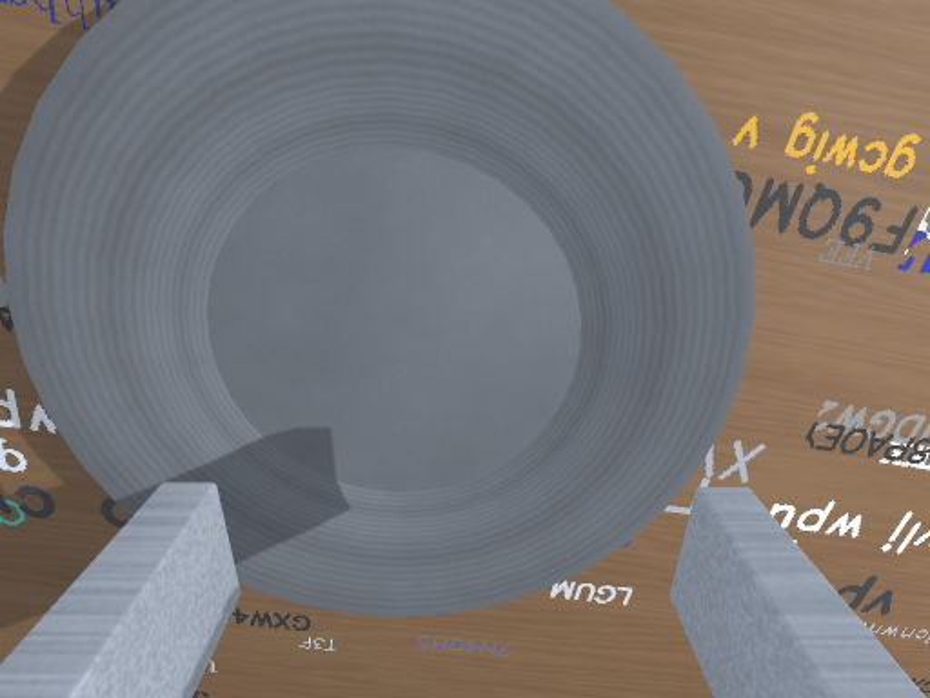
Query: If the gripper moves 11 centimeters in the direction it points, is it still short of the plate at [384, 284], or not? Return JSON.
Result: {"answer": false}
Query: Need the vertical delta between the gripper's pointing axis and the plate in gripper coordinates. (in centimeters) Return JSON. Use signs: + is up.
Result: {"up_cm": 2.7}
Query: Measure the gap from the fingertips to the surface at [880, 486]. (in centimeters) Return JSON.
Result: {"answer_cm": 14.7}
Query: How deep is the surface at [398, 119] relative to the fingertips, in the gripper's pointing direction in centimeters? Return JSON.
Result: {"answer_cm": 5.2}
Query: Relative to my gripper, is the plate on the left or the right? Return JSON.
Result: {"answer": "left"}
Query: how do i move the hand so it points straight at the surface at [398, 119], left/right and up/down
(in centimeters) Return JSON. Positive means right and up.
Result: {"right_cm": -1.2, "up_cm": 6.3}
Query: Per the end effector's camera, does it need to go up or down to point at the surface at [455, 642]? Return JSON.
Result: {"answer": "down"}
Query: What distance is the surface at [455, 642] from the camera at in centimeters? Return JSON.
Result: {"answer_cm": 18.2}
